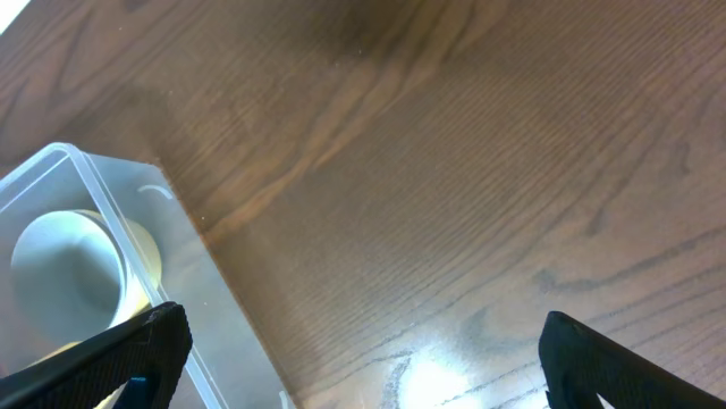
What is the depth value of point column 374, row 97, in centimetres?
31.8 cm
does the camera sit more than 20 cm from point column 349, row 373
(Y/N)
Y
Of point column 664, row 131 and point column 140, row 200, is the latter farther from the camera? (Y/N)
Y
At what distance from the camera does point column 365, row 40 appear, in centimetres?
31.8 cm
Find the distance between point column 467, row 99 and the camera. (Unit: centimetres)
30.0 cm
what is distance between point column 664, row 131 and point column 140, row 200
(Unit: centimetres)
45.9 cm
